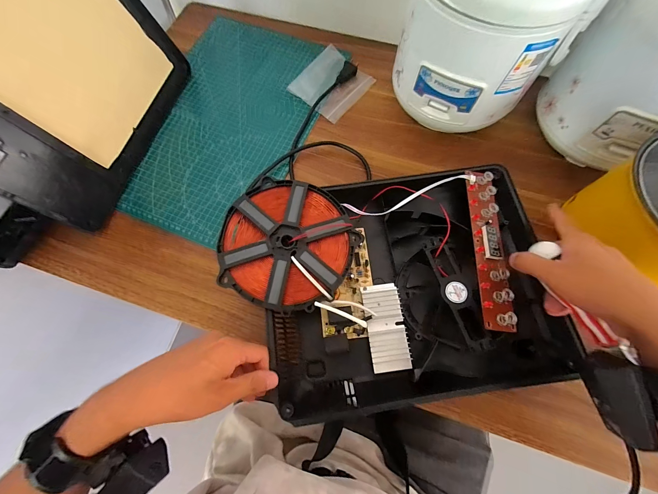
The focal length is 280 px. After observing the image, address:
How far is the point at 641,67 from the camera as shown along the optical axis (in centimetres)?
31.9

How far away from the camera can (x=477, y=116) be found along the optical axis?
0.406 metres

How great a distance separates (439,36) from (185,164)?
40.8 cm

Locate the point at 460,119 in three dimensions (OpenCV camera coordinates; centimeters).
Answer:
(19.6, -19.0, 41.3)

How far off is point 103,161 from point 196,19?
0.417 meters

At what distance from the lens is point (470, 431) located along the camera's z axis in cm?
44.6

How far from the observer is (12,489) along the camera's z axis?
21.2 cm

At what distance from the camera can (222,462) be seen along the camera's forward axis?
0.403 meters

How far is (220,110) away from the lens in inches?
19.08

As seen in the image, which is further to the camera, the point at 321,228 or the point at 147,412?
the point at 321,228

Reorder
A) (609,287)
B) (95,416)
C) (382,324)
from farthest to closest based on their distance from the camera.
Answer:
(382,324) > (609,287) > (95,416)

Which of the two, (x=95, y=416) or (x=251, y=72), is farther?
(x=251, y=72)

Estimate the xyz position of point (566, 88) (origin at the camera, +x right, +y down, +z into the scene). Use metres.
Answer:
(0.336, -0.225, 0.393)

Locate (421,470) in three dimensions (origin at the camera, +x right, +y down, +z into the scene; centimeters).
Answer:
(14.0, 33.8, 41.8)

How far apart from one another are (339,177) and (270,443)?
1.344ft

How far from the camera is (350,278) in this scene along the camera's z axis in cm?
35.9

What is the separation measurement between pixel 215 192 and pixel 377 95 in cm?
32.8

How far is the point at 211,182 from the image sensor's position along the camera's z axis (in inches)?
17.13

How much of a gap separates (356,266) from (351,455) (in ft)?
0.901

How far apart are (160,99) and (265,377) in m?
0.483

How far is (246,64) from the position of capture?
1.730ft

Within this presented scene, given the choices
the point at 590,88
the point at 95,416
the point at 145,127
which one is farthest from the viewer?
the point at 145,127
